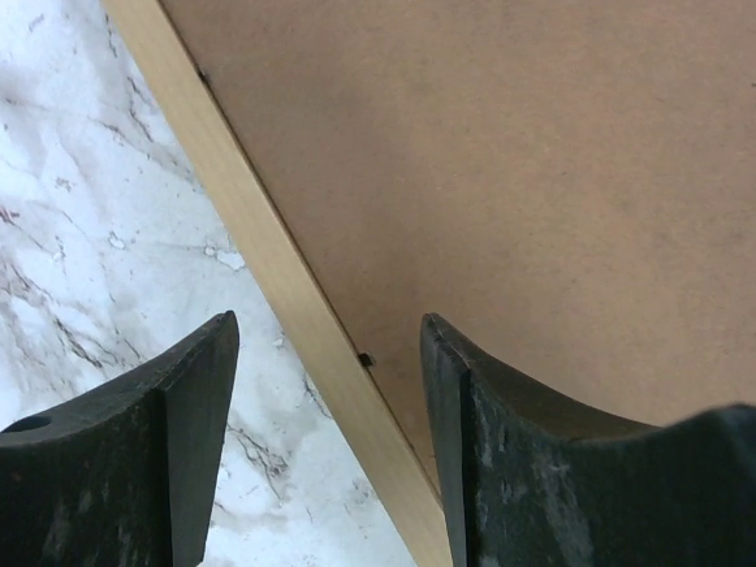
The wood strip seen at (346, 388) within 20 millimetres of the fingers' ends? Reply YES or NO.
NO
